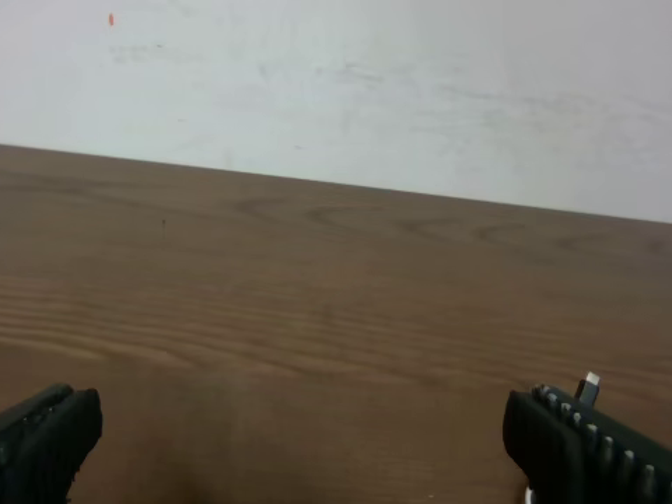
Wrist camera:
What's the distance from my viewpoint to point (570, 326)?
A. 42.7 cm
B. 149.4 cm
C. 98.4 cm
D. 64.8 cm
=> A.
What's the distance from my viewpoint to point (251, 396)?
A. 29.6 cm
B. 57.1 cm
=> A.
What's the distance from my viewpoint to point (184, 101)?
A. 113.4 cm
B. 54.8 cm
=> B.
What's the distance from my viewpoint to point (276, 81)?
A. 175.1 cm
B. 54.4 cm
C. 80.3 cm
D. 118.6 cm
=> B.
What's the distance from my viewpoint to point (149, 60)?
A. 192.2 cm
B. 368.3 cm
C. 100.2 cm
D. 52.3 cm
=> D.
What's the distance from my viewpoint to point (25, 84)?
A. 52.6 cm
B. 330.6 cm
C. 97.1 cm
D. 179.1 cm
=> A.
